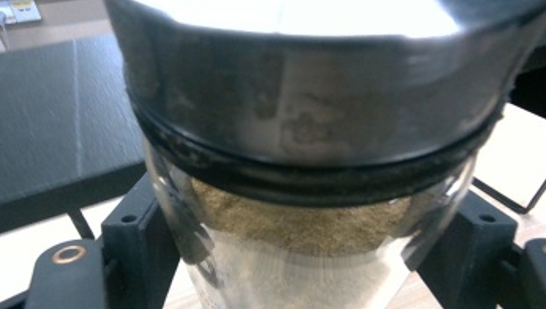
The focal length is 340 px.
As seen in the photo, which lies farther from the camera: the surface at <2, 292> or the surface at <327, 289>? The surface at <2, 292>
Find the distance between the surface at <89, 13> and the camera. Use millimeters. 1318mm
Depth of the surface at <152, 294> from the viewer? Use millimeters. 74mm
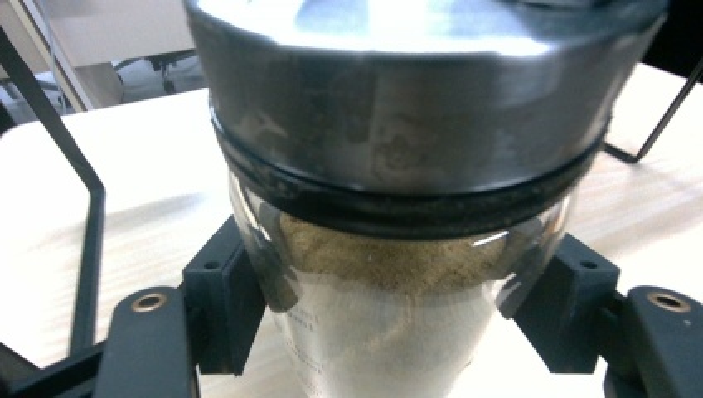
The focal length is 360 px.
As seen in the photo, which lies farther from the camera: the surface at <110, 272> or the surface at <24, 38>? The surface at <24, 38>
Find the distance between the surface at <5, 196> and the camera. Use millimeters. 313mm
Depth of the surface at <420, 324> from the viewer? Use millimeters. 62mm
